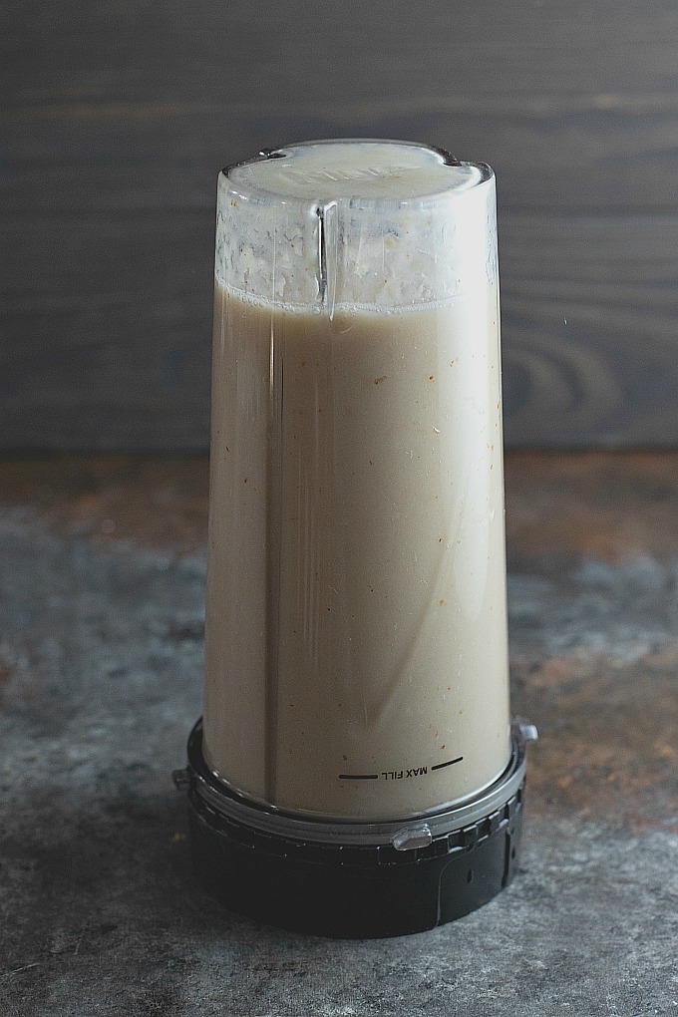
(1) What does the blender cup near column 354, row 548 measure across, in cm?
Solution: About 8.7cm.
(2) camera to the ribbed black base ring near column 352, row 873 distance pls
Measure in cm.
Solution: About 62.3cm.
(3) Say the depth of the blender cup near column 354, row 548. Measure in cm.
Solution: About 59.8cm.
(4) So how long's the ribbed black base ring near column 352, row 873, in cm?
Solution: About 10.0cm.
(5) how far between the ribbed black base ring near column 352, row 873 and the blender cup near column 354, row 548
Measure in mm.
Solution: About 105mm.
